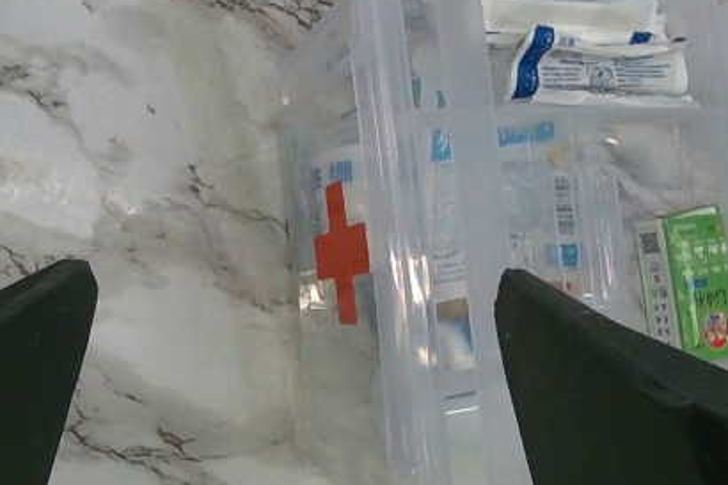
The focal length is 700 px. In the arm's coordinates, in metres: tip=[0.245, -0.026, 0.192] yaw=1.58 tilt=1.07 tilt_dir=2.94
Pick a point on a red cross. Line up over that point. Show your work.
Red cross: at (341, 247)
Going straight down, the gripper lands at: (159, 296)
Offset right in the image ~ 0.062 m
Offset up in the image ~ 0.019 m
Image right, in the arm's axes = (cos(yaw), sin(yaw)) = (cos(1.58), sin(1.58)) = (-0.009, 1.000)
Image up, in the arm's axes = (-sin(yaw), cos(yaw)) = (-1.000, -0.009)
Move = offset right * image right + offset up * image up = 0.062 * (-0.009, 1.000) + 0.019 * (-1.000, -0.009) = (-0.020, 0.062) m
New position = tip + move = (0.245, -0.026) + (-0.020, 0.062) = (0.225, 0.036) m
Distance to move = sqrt((-0.020)**2 + 0.062**2) = 0.065 m
Lined up to begin with (within 0.02 m)? 0.065 >= 0.02, so no
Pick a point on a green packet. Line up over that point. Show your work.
Green packet: at (680, 247)
Going straight down, the gripper lands at: (159, 296)
Offset right in the image ~ 0.177 m
Offset up in the image ~ 0.018 m
Image right, in the arm's axes = (cos(yaw), sin(yaw)) = (cos(1.58), sin(1.58)) = (-0.009, 1.000)
Image up, in the arm's axes = (-sin(yaw), cos(yaw)) = (-1.000, -0.009)
Move = offset right * image right + offset up * image up = 0.177 * (-0.009, 1.000) + 0.018 * (-1.000, -0.009) = (-0.020, 0.177) m
New position = tip + move = (0.245, -0.026) + (-0.020, 0.177) = (0.225, 0.151) m
Distance to move = sqrt((-0.020)**2 + 0.177**2) = 0.178 m
Lined up to begin with (within 0.02 m)? 0.178 >= 0.02, so no
